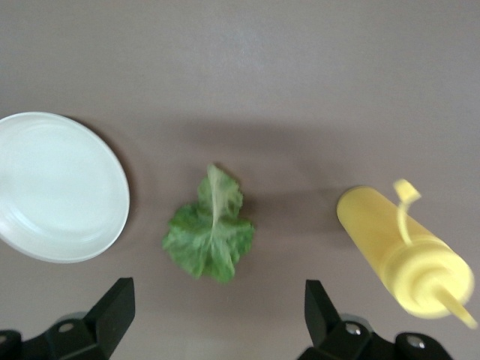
Q1. Give the coordinates of the lettuce relative to where the fingertips meet when the gripper is closed, in inches, camera axes x right, y down, z forward.
A1. (-1.4, 0.7, 8.8)

